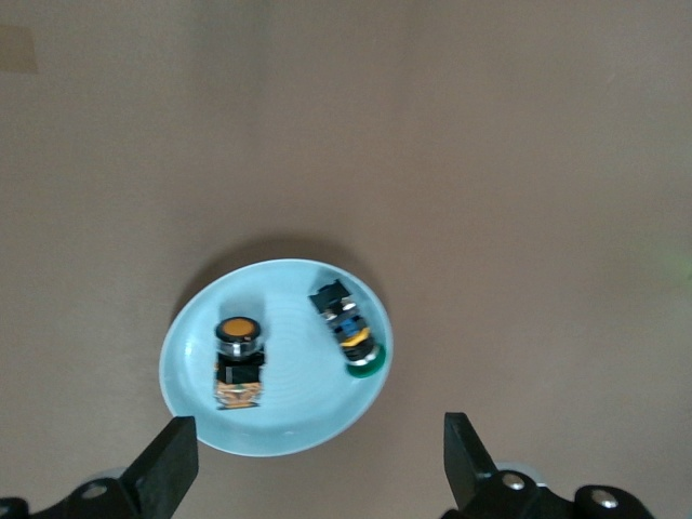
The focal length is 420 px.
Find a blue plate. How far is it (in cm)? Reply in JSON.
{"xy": [310, 400], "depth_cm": 37.9}
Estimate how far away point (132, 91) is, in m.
0.26
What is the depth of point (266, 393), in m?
0.36
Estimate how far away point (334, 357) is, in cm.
36.9
